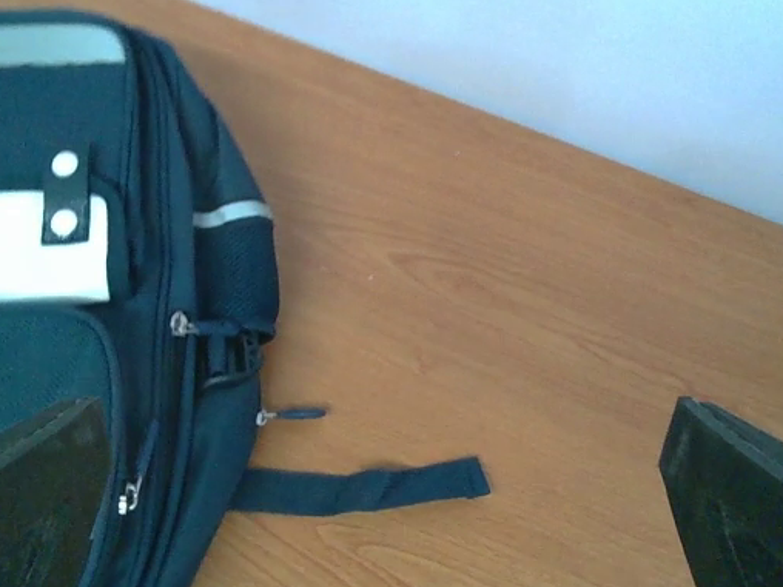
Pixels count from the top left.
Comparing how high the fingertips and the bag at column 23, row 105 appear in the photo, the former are lower.
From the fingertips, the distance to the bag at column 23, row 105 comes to 34.1 cm.
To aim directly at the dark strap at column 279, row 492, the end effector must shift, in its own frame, down.
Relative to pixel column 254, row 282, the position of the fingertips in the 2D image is lower.
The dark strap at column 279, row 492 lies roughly 29.6 cm from the fingertips.
